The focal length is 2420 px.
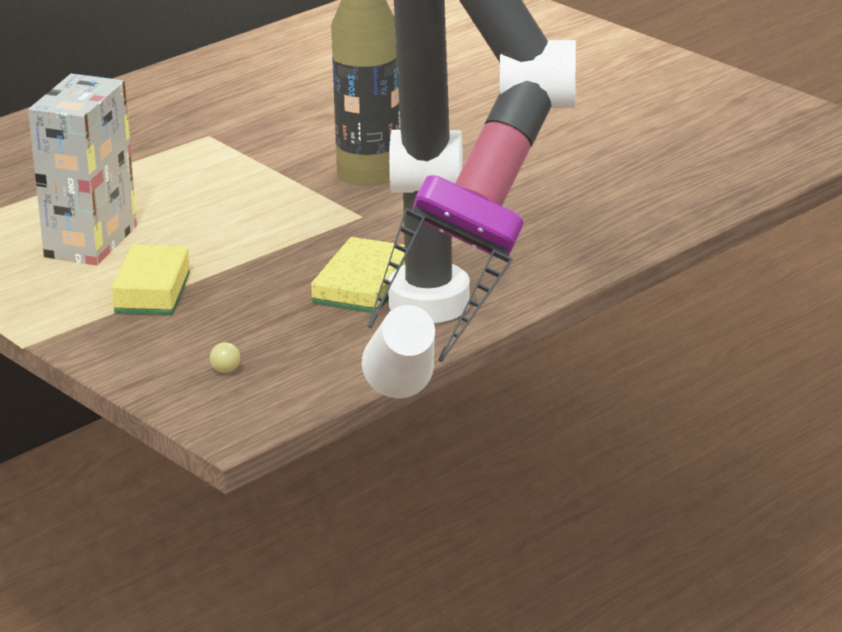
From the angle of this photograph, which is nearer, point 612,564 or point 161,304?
point 161,304

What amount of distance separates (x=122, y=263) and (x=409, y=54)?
1.419 ft

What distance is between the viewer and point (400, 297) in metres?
2.518

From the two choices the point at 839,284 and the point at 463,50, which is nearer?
the point at 463,50

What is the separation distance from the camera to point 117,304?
2.550m

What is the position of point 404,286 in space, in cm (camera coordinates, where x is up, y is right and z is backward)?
(3.0, -1.8, -252.4)

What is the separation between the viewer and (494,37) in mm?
2276

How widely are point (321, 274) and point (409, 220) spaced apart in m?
0.134

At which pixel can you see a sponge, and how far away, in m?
[356,276], 2.567 m

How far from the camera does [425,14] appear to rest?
91.25 inches

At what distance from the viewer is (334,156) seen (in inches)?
113.77

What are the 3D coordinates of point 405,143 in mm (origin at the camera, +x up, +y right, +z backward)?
(173, -15, -2440)

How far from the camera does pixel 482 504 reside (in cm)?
332.4

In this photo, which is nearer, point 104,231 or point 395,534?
point 104,231

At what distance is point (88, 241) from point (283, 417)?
40.0cm

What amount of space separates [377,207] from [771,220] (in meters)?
0.449

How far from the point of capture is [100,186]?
2630mm

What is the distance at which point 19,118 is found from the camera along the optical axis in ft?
9.866

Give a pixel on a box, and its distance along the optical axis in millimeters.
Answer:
(83, 169), 2598 millimeters
